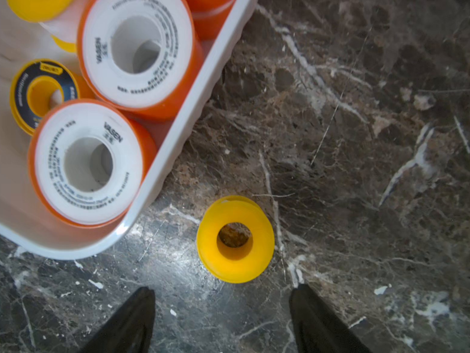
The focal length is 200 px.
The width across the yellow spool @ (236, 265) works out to 0.058 m.
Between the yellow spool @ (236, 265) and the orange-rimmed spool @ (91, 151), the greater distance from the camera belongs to the yellow spool.
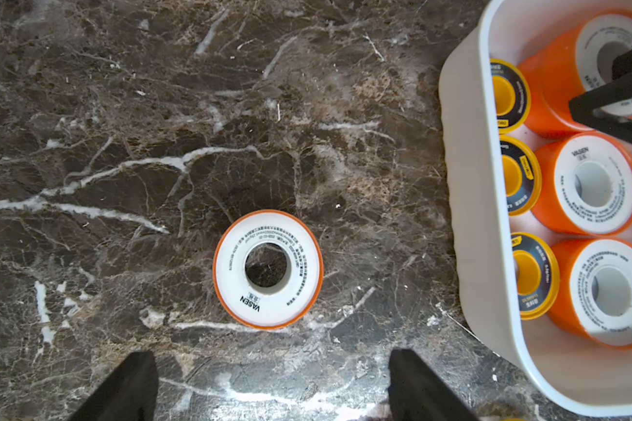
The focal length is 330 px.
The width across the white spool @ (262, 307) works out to 0.071 m.
